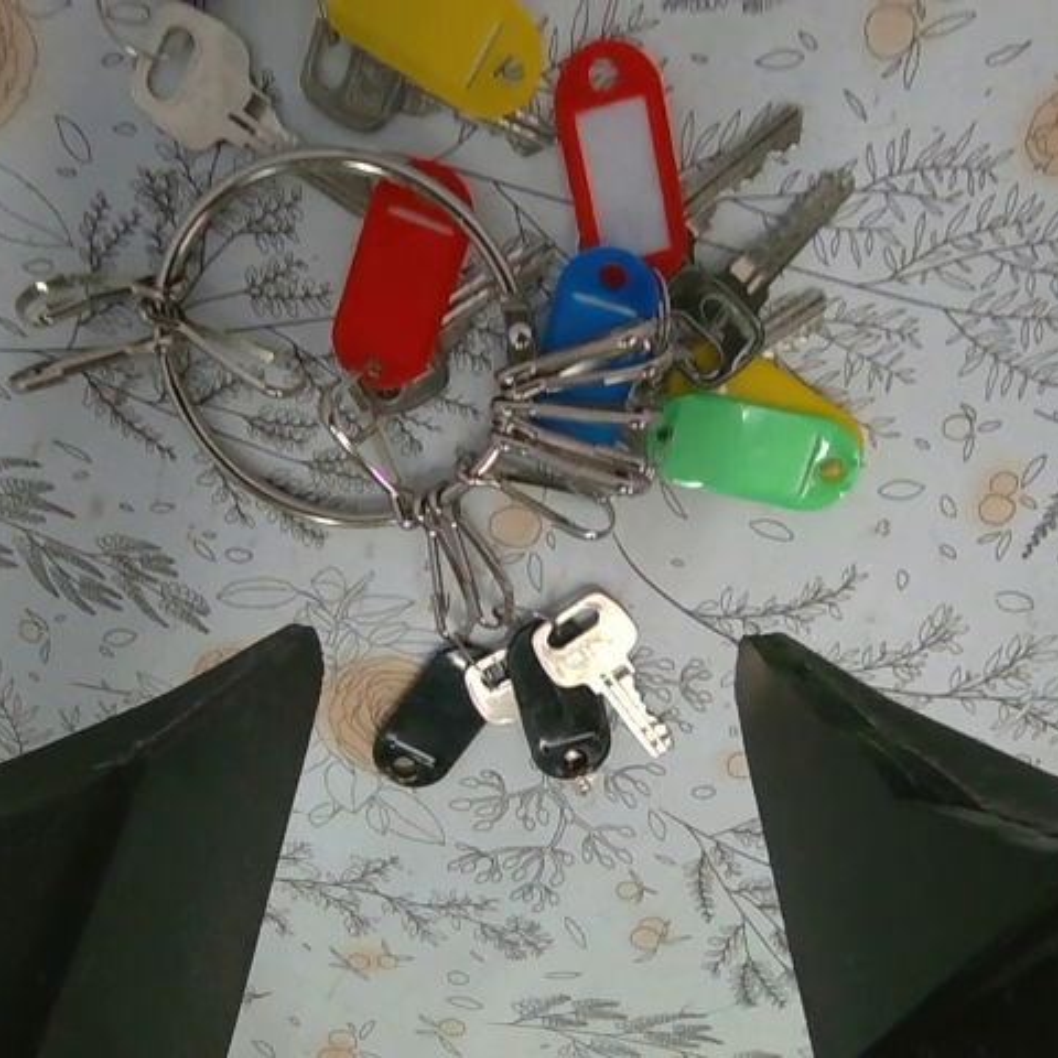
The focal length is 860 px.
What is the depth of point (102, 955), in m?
0.076
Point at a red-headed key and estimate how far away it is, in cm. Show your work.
Location: (611, 109)
Edge pixels: (568, 172), (674, 151)
Span in pixels = √((674 − 568)² + (172 − 151)²) = 108 px
True span ≈ 2.2 cm
Distance from the camera = focal length × true span ÷ span in pixels = 860 × 2.2 ÷ 108 = 17.5 cm
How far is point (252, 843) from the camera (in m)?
0.113
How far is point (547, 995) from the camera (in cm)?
27.2
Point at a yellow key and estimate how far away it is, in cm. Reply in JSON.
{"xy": [474, 54], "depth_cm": 16.8}
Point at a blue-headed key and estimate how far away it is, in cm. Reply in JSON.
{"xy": [611, 287], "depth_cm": 18.1}
